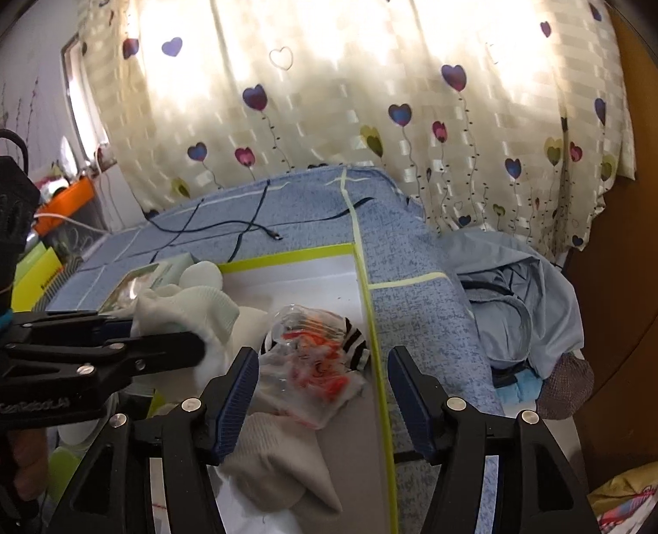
depth of the spot at x=350, y=229
Use millimetres. Answer in JSON. Answer: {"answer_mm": 337}
What's the distance from my viewpoint to the spot at x=153, y=235 (millimetres)? Answer in JSON. Answer: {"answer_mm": 482}
whats closer to the camera the spot at x=416, y=112 or the spot at x=300, y=466
Answer in JSON. Answer: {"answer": "spot at x=300, y=466"}
Check whether the distance from the camera to the spot at x=382, y=147 is below 1200 mm. Answer in JSON. Answer: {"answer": true}
Estimate the true distance between the spot at x=300, y=466 and the spot at x=382, y=147. Use millimetres. Answer in JSON. Answer: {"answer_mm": 563}
